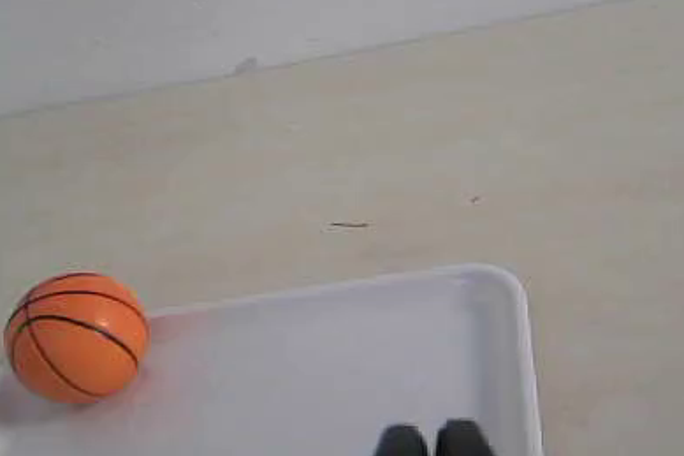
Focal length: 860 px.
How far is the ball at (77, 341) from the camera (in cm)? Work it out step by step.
Physical size ≈ 5.8 cm
Edges: (77, 273), (77, 404)
Size in pixels = 404 - 273 = 131 px
Distance = focal length * physical size / size in pixels = 860 * 5.8 / 131 = 38.1 cm
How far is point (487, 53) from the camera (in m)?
0.62
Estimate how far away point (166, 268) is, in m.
0.49
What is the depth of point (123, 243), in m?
0.52
